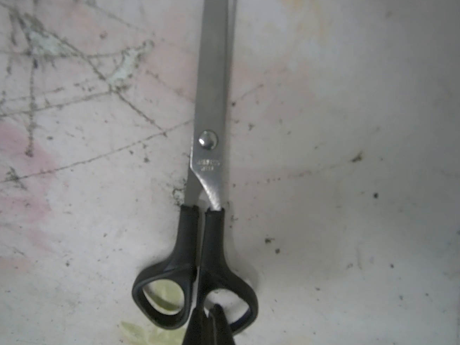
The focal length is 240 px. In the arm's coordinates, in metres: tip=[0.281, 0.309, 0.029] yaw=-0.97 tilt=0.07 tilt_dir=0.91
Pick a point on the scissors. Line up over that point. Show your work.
Scissors: pixel (181, 265)
Where the gripper would land: (206, 301)
Gap right in the picture ≈ -0.011 m
Gap up in the picture ≈ 0.017 m
Picture right, in the arm's axes = (cos(yaw), sin(yaw)) = (cos(-0.97), sin(-0.97)) = (0.565, -0.825)
Picture up, in the arm's axes = (-sin(yaw), cos(yaw)) = (0.825, 0.565)
Move = gap right × picture right + gap up × picture up = -0.011 × (0.565, -0.825) + 0.017 × (0.825, 0.565) = (0.008, 0.019) m
Target = tip + move = (0.281, 0.309) + (0.008, 0.019) = (0.289, 0.328) m
Length of the move = √(0.008² + 0.019²) = 0.021 m
Lined up before moving (within 0.02 m)? 0.021 ≥ 0.02, so no
